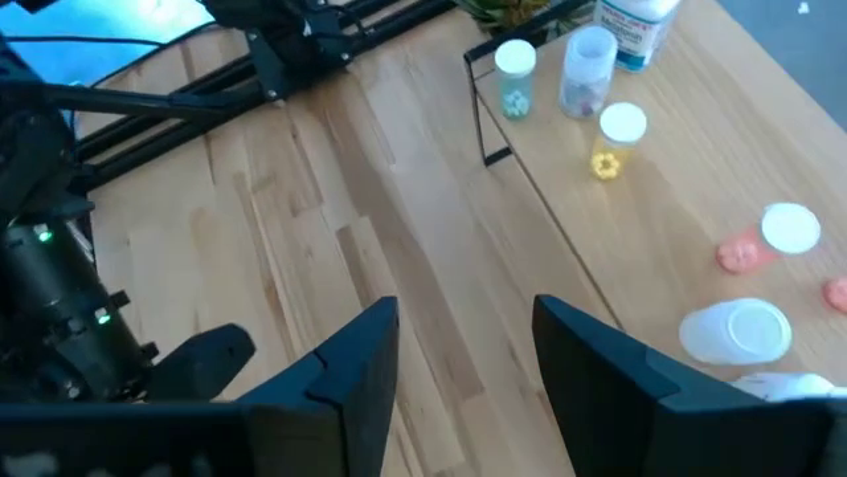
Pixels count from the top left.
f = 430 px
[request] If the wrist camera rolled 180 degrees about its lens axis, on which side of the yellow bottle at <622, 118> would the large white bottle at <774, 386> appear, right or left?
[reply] left
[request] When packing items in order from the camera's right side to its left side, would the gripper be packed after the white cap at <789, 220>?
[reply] yes
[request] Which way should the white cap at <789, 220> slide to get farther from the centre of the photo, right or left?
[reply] right
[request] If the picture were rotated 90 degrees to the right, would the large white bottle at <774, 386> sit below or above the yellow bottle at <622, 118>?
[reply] below
